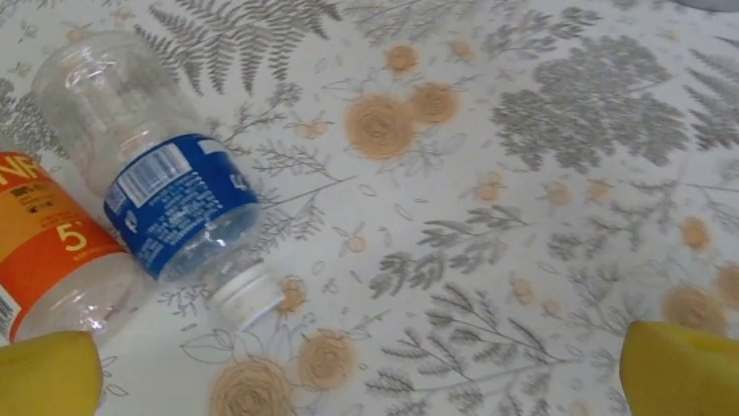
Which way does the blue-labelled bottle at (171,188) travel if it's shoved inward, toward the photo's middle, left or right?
right

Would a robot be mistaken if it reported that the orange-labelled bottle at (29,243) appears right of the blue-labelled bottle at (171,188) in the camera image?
yes

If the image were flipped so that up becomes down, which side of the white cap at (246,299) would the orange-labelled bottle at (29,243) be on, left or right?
left

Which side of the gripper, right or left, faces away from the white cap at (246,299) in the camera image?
right

